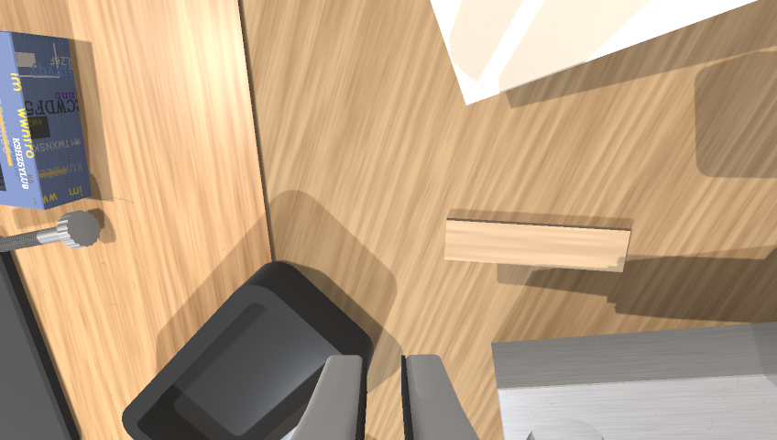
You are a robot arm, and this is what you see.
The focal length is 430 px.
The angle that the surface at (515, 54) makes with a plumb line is 56 degrees.
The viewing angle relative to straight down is 19 degrees.
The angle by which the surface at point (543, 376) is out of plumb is 0 degrees.
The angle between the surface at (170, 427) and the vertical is 0 degrees.
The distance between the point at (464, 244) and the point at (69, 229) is 0.195 m.
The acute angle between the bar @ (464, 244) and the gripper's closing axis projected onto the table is 1 degree.
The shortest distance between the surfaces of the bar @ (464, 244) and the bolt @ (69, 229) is 0.183 m.
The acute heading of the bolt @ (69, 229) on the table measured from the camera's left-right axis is 13 degrees.
